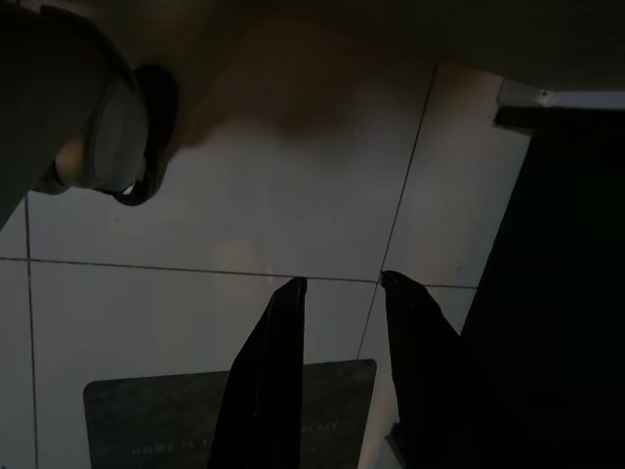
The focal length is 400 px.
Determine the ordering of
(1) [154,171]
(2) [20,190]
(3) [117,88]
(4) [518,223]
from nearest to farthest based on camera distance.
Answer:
(2) [20,190], (3) [117,88], (1) [154,171], (4) [518,223]

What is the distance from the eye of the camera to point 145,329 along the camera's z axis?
0.630m

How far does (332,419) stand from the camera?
80.3 centimetres

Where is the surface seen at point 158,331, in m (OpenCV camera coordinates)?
(-0.247, 0.167, 0.637)

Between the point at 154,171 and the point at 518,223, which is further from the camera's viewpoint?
the point at 518,223

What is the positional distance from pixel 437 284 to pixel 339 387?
277 mm

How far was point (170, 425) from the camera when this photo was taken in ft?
2.309

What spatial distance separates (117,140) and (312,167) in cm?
39.0

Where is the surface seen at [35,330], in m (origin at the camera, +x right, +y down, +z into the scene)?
(-0.408, 0.152, 0.584)

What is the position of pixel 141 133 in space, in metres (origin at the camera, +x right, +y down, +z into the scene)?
(-0.125, -0.069, 0.290)

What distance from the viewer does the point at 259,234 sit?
0.622 m

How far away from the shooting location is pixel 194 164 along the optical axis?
1.823ft

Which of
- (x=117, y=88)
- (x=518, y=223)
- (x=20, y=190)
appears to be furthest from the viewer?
(x=518, y=223)

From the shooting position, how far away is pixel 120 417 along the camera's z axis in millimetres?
671

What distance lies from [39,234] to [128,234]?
0.111 meters

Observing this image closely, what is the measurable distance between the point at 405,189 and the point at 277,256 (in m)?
0.237

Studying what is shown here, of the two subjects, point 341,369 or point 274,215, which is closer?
point 274,215

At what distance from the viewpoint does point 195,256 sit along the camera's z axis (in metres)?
0.610

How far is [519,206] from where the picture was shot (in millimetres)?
685

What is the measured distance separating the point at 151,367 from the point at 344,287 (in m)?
0.347

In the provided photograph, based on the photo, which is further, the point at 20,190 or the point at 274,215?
the point at 274,215

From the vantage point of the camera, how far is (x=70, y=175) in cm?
19.0

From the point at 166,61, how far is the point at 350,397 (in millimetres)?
675
